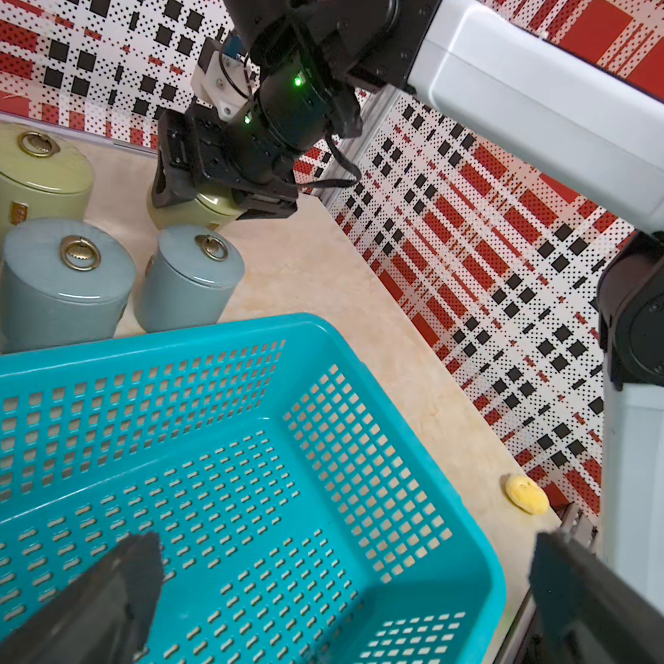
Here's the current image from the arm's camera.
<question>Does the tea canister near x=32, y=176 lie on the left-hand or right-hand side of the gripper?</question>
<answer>left</answer>
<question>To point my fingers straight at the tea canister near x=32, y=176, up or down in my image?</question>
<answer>up</answer>
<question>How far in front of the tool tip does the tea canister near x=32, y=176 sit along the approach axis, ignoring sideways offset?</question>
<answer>10.6 inches</answer>
